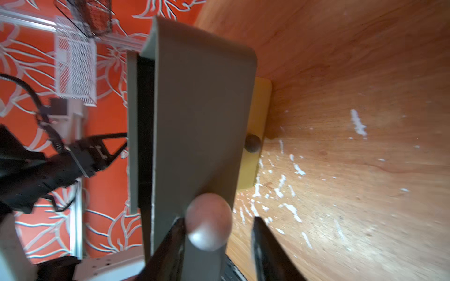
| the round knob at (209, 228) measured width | 2.7 centimeters |
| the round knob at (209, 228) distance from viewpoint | 8.3 centimeters |
